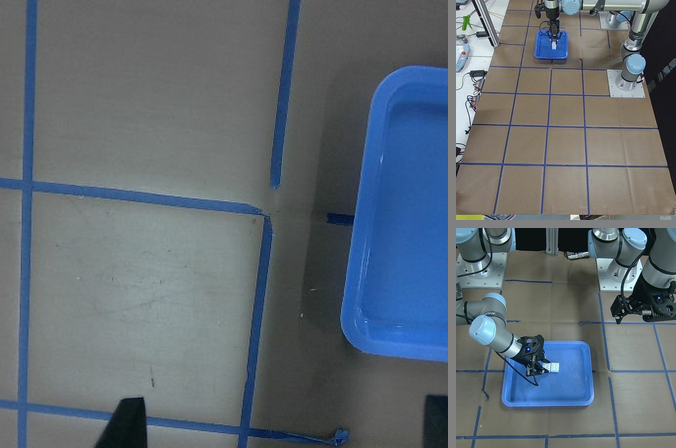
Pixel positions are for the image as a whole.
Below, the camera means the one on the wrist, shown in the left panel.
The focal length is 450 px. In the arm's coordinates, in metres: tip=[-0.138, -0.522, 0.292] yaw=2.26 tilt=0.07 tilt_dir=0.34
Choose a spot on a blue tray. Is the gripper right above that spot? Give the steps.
Blue tray: at (357, 258)
Where the gripper would land: (272, 243)
Gap right in the image ≈ 0.079 m
Gap up in the image ≈ -0.008 m
Image right, in the arm's axes = (cos(yaw), sin(yaw)) = (cos(2.26), sin(2.26)) = (-0.636, 0.772)
Image up, in the arm's axes = (-sin(yaw), cos(yaw)) = (-0.772, -0.636)
Move = gap right × image right + gap up × image up = 0.079 × (-0.636, 0.772) + (-0.008) × (-0.772, -0.636) = (-0.044, 0.066) m
Target = tip + move = (-0.138, -0.522) + (-0.044, 0.066) = (-0.182, -0.456) m
Length of the move = √((-0.044)² + 0.066²) = 0.079 m
Lined up (within 0.02 m)? 0.079 ≥ 0.02, so no
